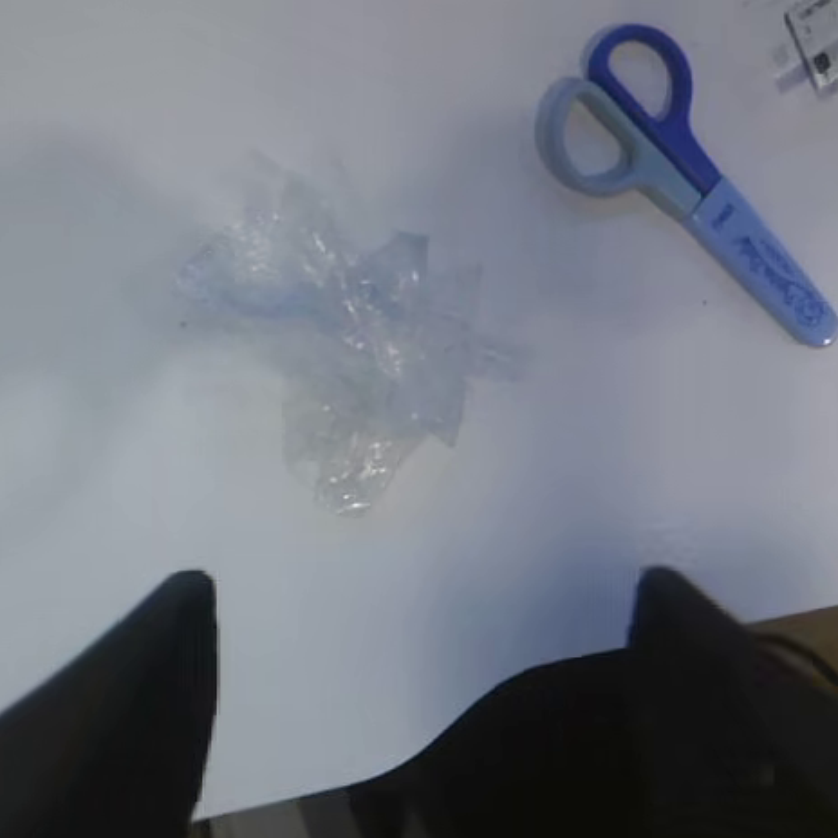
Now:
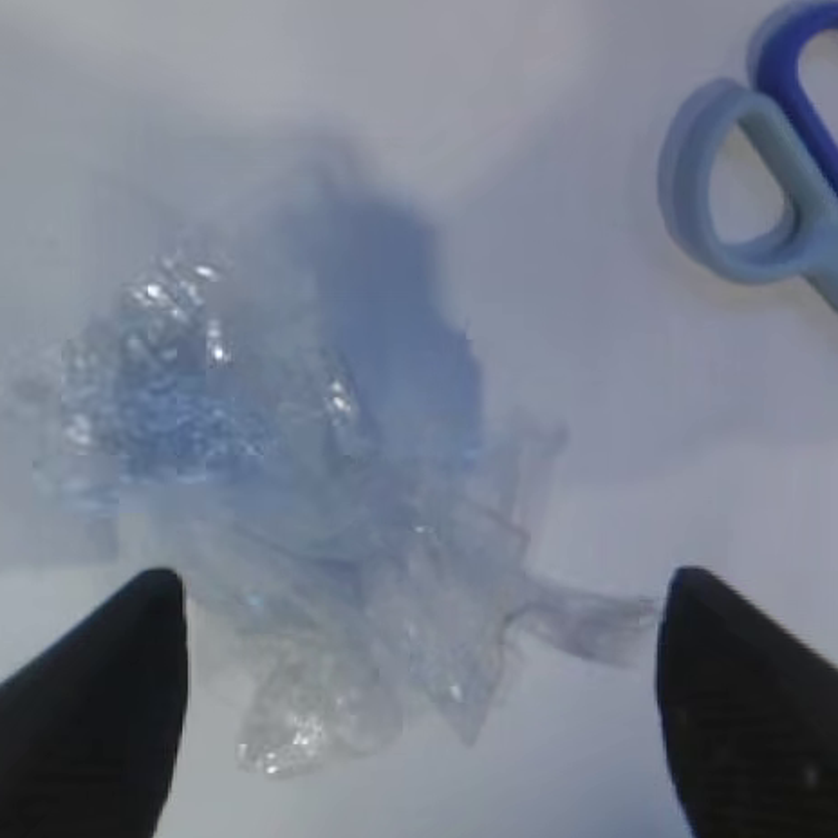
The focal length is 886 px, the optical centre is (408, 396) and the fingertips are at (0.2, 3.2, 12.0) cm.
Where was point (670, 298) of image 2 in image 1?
[554, 211]
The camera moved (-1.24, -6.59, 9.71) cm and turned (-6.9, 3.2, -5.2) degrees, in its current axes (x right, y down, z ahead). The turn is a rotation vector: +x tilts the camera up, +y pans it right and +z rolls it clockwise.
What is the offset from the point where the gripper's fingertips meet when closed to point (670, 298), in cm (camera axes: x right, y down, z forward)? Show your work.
Match in image 1: (554, 211)
Lens distortion: small
Without the rotation = (554, 211) rotated by (6.9, -3.2, 5.2) degrees = (529, 111)
Shift in y = 111 − 298 = -187 px
Pixels from centre = 111 − 396 = -285 px
Depth = (focal length × move down − pixels from centre × move ahead) / shift = (886 × (-6.59) − (-285) × 9.71) / (-187) = (-5838.74 − (-2767.35)) / (-187) = -3071.39 / (-187) = 16.4 cm
Right of the camera = (x − centre x) × depth / focal length = (670 − 408) × 16.4 / 886 = 4.8 cm
Down from the camera = (y − centre y) × depth / focal length = (298 − 396) × 16.4 / 886 = -1.8 cm
From the fingertips = (right, down, depth) − fingertips = (4.8, -1.8, 16.4) − (0.2, 3.2, 12.0) = (4.6, -5.0, 4.4) cm
Would the fingertips close on that exact spot? no
